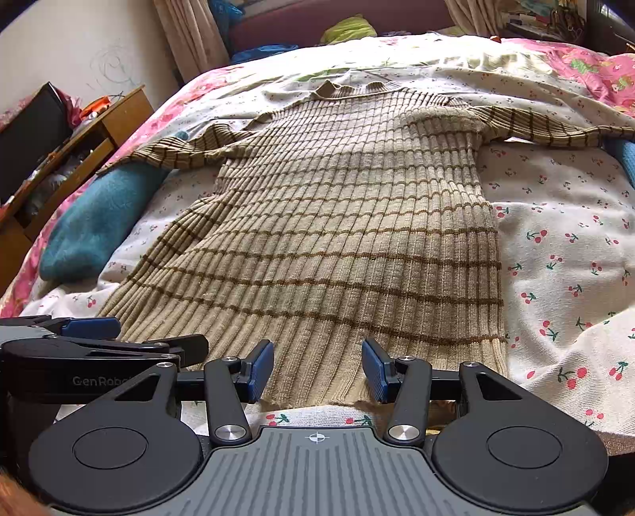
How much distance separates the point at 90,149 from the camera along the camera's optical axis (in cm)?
105.5

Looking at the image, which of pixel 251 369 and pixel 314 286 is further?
pixel 314 286

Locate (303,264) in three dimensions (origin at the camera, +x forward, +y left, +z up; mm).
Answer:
(235, 12, 7)

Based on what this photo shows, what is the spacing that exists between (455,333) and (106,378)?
190mm

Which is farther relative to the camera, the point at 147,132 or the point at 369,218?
the point at 147,132

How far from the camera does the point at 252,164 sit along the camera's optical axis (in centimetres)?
39.1

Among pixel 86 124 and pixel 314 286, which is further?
pixel 86 124

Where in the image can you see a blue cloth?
(627, 159)

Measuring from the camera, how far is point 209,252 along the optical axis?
0.911 feet

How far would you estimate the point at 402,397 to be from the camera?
0.071 m

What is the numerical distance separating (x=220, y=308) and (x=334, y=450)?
20.7cm

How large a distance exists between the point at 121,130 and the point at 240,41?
1316 mm

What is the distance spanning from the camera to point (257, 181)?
0.358 metres

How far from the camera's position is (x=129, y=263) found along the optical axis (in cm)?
30.8

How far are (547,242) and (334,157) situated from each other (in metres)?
0.246

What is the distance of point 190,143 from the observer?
463 millimetres

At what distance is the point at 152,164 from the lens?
0.417 m

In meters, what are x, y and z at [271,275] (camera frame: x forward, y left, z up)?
(0.244, 0.039, -0.002)
